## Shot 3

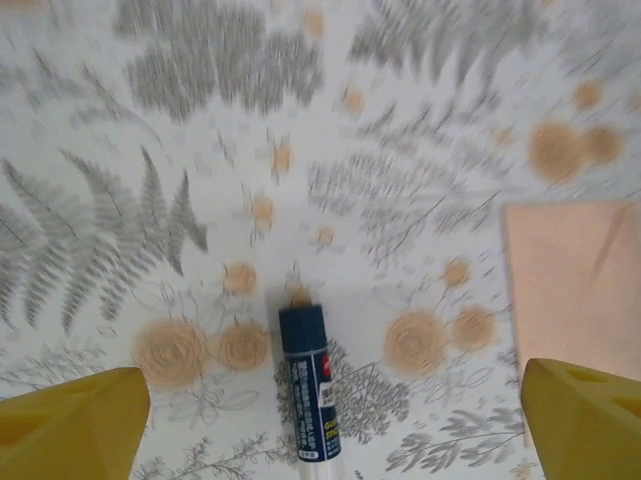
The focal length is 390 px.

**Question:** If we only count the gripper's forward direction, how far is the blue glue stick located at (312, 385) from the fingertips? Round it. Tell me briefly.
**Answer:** Approximately 9 centimeters.

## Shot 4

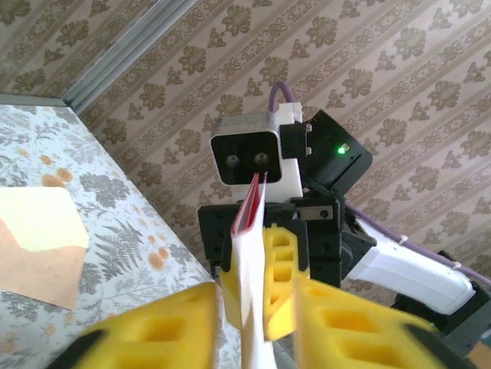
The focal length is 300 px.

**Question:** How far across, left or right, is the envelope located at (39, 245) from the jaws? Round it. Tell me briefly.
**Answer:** Should be 30 centimeters left.

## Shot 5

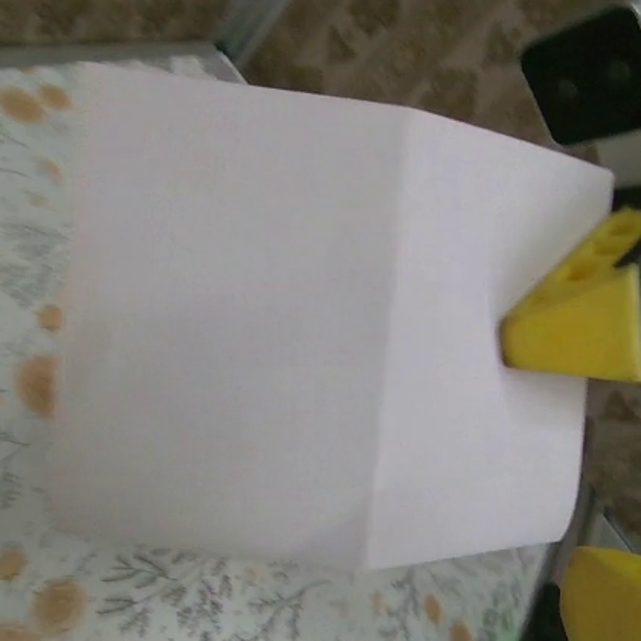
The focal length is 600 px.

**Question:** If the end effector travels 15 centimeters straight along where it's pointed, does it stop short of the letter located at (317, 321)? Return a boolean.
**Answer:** False

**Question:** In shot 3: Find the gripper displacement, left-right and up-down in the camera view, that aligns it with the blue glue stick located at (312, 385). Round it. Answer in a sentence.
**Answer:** Move 1 centimeter left and 9 centimeters down.

